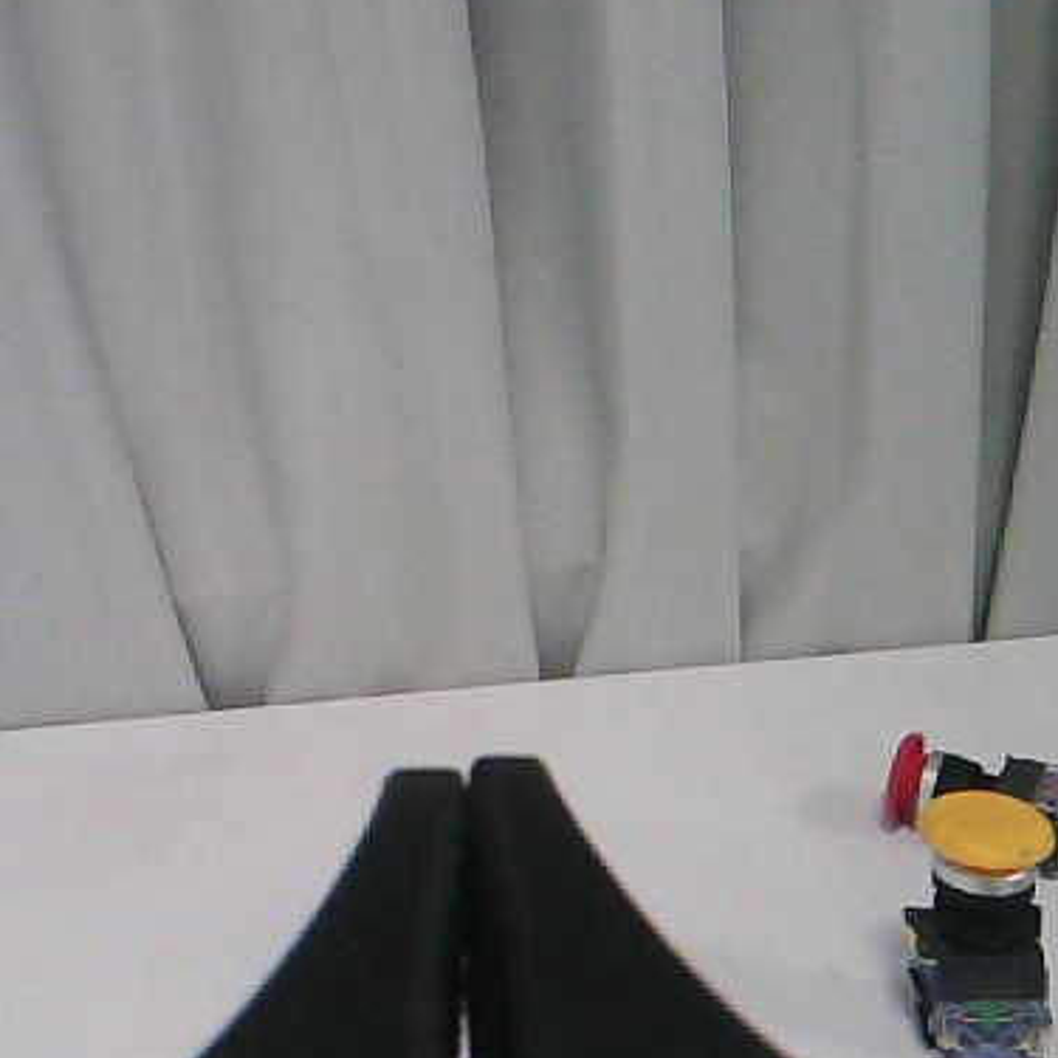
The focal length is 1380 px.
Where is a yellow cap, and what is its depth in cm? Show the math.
Pixel: (986, 833)
Edge pixels: (921, 832), (1053, 832)
Span in the image = 1053 - 921 = 132 px
True span ≈ 3.7 cm
Depth = focal length × true span / span in the image = 1380 × 3.7 / 132 = 38.7 cm
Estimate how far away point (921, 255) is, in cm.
61.6
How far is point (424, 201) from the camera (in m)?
0.58
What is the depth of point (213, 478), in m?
0.63
